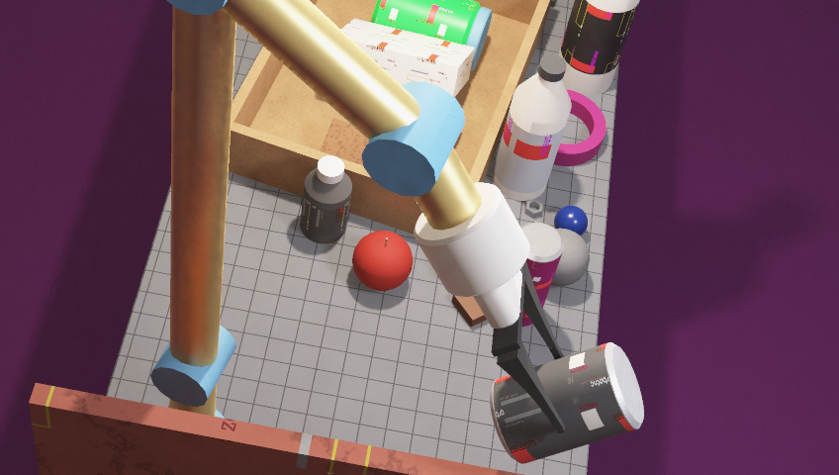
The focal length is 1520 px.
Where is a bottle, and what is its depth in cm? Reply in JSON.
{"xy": [532, 132], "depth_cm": 173.2}
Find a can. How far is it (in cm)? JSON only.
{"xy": [579, 399], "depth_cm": 122.2}
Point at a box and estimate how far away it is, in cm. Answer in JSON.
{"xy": [414, 54], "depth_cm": 179.8}
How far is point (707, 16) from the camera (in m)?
3.169
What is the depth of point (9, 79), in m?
2.818
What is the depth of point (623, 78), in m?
3.030
